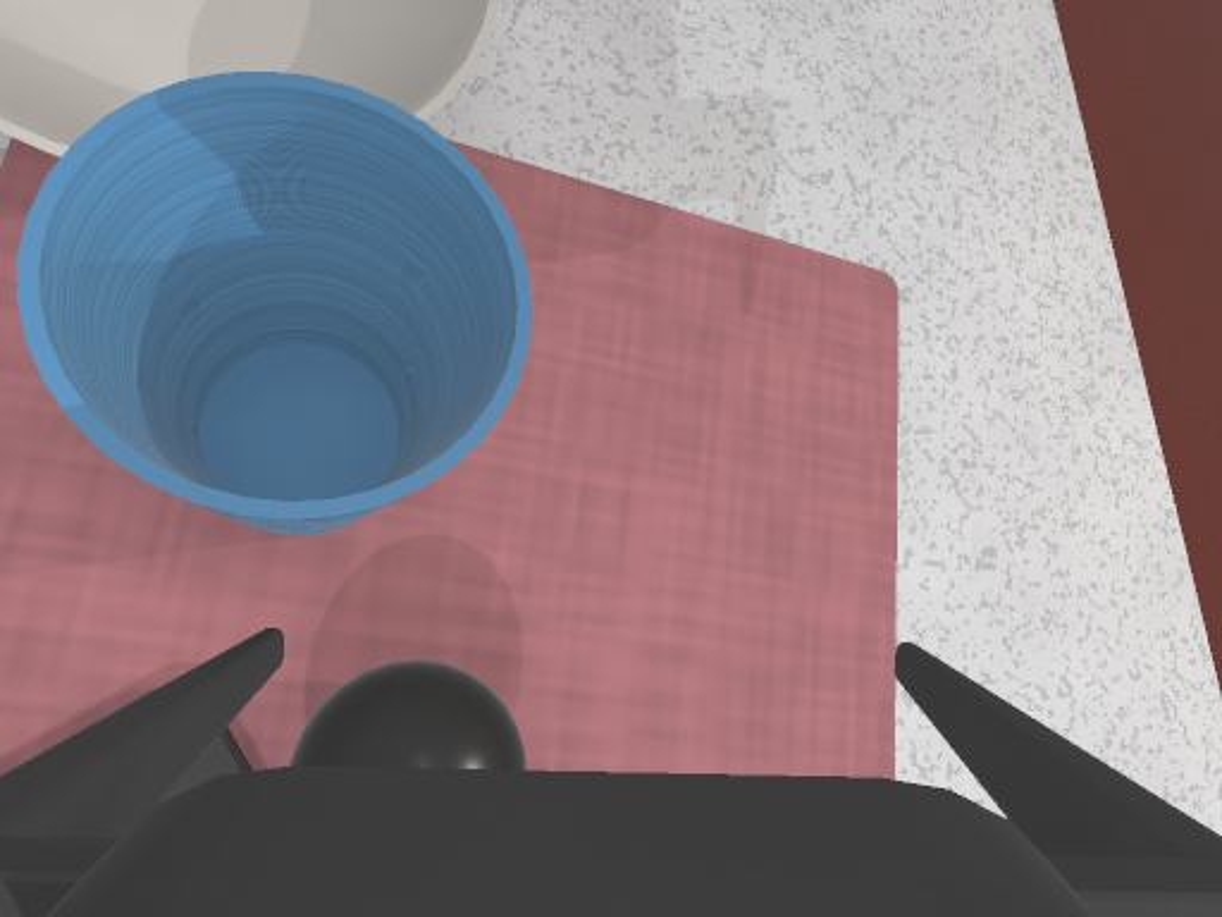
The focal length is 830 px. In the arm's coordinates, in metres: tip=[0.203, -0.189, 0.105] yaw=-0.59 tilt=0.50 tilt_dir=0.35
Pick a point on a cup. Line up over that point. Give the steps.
Cup: pixel (275, 297)
Spot straight below the gripper: (482, 658)
Error right in the picture ≈ -0.066 m
Error up in the picture ≈ 0.089 m
Picture right, in the arm's axes = (cos(yaw), sin(yaw)) = (cos(-0.59), sin(-0.59)) = (0.831, -0.556)
Picture up, in the arm's axes = (-sin(yaw), cos(yaw)) = (0.556, 0.831)
Move = error right × picture right + error up × picture up = -0.066 × (0.831, -0.556) + 0.089 × (0.556, 0.831) = (-0.005, 0.111) m
Goal = tip + move = (0.203, -0.189) + (-0.005, 0.111) = (0.198, -0.078) m
Distance to move = √((-0.005)² + 0.111²) = 0.111 m
Lined up already (within 0.02 m)? 0.111 ≥ 0.02, so no
